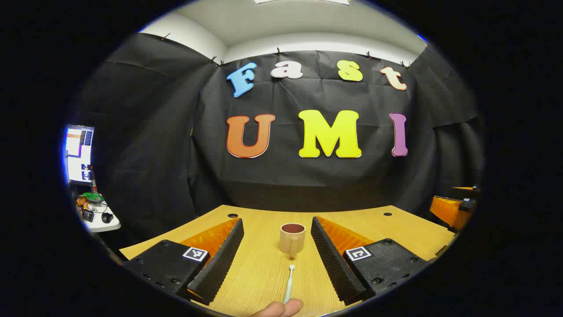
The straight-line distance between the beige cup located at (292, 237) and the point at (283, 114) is 68 centimetres.
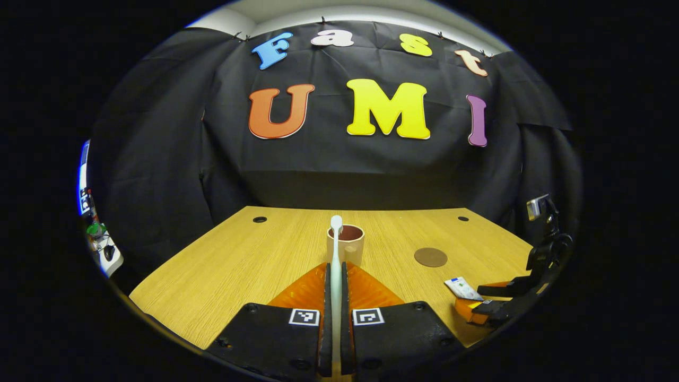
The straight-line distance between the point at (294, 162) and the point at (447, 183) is 65 centimetres.
